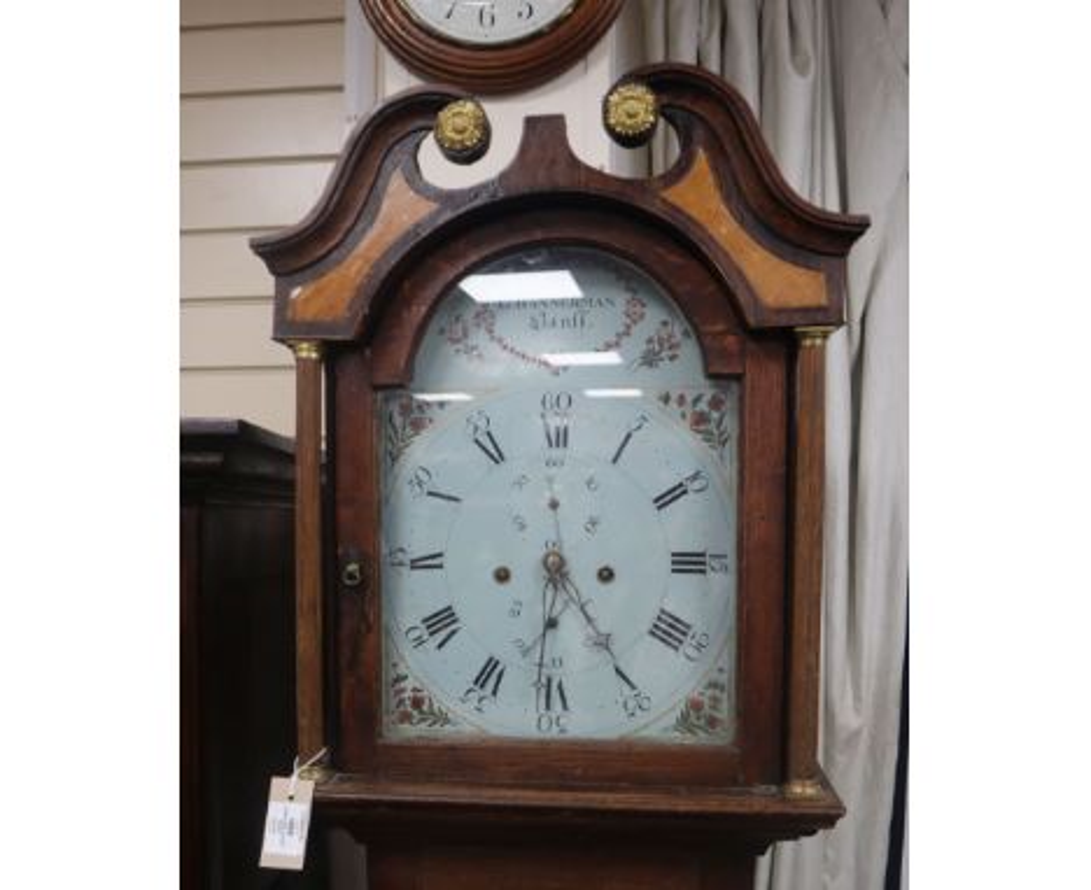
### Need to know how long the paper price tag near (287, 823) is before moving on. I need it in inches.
About 3.1 in, I think.

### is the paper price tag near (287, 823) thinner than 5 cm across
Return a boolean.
True

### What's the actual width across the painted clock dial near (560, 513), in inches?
About 12.8 in across.

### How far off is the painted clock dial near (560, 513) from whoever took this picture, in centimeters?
That's 89.8 cm.

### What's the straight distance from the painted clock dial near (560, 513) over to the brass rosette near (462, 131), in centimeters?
35.9 cm or so.

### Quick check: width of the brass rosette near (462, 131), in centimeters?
5.1 cm or so.

